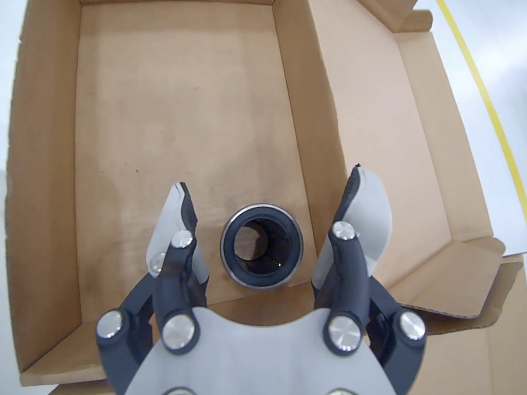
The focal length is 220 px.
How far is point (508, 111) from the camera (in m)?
1.341
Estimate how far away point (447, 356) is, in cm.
17.8
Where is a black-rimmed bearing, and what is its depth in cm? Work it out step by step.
Location: (282, 262)
Endpoints: (261, 204), (261, 288)
Size in the image = 288 - 204 = 84 px
True size ≈ 5.0 cm
Distance from the camera = focal length · true size / size in the image = 220 · 5.0 / 84 = 13.1 cm
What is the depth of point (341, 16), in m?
0.215
